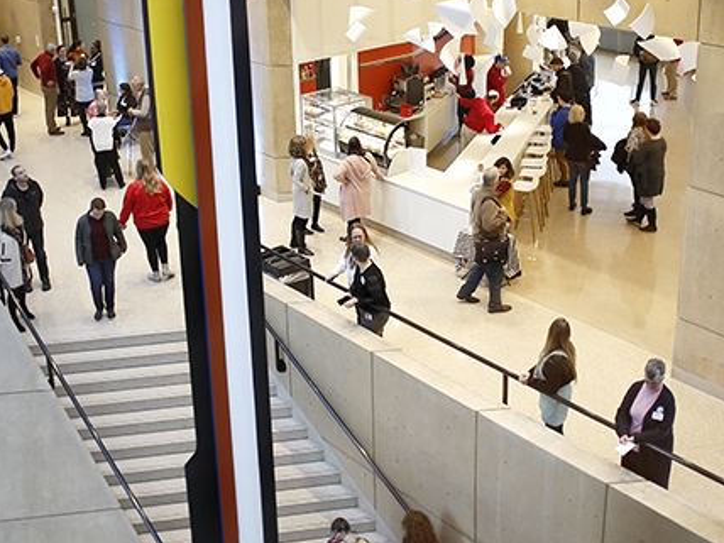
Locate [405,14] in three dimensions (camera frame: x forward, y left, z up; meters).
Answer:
(18.04, -0.76, 4.52)

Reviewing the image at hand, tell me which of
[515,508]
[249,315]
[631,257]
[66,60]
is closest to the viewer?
[249,315]

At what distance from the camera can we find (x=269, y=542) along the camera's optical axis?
6.23 ft

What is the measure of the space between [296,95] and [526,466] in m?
7.99

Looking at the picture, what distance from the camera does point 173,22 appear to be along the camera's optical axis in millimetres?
1581

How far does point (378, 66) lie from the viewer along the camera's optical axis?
20.2 metres

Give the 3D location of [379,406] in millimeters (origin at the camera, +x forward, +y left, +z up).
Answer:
(9145, -159, -1201)

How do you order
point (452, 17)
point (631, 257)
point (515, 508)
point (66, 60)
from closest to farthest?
point (515, 508) < point (452, 17) < point (631, 257) < point (66, 60)

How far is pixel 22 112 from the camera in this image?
19.2 m

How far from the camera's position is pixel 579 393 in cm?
926

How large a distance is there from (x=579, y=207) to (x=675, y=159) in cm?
284

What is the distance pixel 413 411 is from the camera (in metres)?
8.71

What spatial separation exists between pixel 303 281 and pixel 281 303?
0.66 metres

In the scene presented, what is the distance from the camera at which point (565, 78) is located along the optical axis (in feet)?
48.1

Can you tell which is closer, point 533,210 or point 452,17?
point 452,17

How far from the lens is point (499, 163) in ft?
39.4

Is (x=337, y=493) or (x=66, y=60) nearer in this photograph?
(x=337, y=493)

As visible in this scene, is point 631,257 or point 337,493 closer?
point 337,493

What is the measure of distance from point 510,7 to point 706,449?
14.6 feet

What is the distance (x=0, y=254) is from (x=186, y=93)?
30.3ft

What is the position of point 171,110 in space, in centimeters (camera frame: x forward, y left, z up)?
(159, 29, 25)

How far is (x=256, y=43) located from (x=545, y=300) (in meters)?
5.73

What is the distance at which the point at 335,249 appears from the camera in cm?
1281
